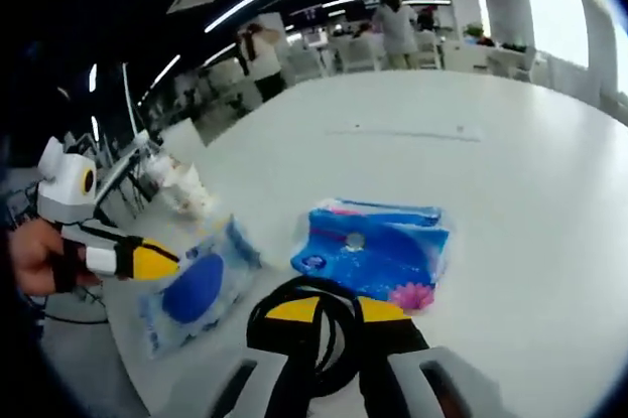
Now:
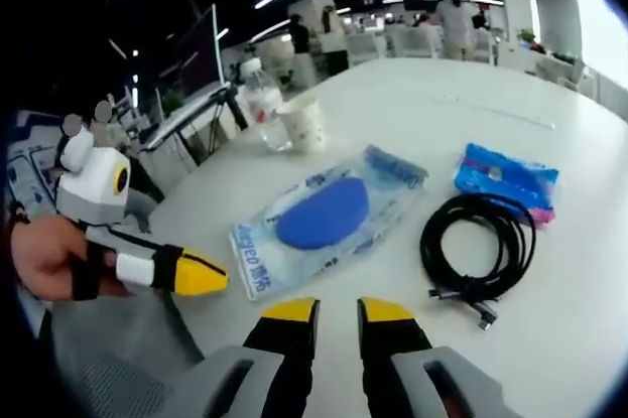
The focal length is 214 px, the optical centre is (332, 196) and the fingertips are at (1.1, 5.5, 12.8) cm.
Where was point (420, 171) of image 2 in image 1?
[255, 253]
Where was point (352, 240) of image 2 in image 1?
[205, 317]
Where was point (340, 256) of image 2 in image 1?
[195, 332]
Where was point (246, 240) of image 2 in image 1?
[144, 311]
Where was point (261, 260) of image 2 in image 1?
[154, 328]
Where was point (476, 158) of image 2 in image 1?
[324, 226]
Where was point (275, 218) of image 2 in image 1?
[163, 291]
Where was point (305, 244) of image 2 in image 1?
[178, 317]
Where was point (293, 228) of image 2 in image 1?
[172, 301]
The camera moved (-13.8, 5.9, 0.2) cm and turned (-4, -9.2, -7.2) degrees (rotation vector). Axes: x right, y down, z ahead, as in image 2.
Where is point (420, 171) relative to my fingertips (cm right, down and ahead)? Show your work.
Same point in image 1: (255, 253)
Lens distortion: too large to triangulate
Depth by eye ≈ 20.5 cm
Right of the camera ≈ 9.1 cm
Down from the camera ≈ -2.5 cm
From the fingertips = (right, down, depth) − fingertips = (9.1, -2.5, 20.5) − (1.1, 5.5, 12.8) = (8.0, -8.0, 7.7) cm
Between the fingers? no
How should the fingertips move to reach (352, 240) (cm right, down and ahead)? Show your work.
Same point in image 1: (205, 317)
Lens distortion: too large to triangulate
Depth by eye ≈ 19.5 cm
Right of the camera = (x − centre x) × depth ÷ focal length = (352 − 332) × 19.5 ÷ 214 = 1.8 cm
Down from the camera = (y − centre y) × depth ÷ focal length = (240 − 196) × 19.5 ÷ 214 = 4.0 cm
From the fingertips = (right, down, depth) − fingertips = (1.8, 4.0, 19.5) − (1.1, 5.5, 12.8) = (0.7, -1.5, 6.7) cm
Between the fingers? no
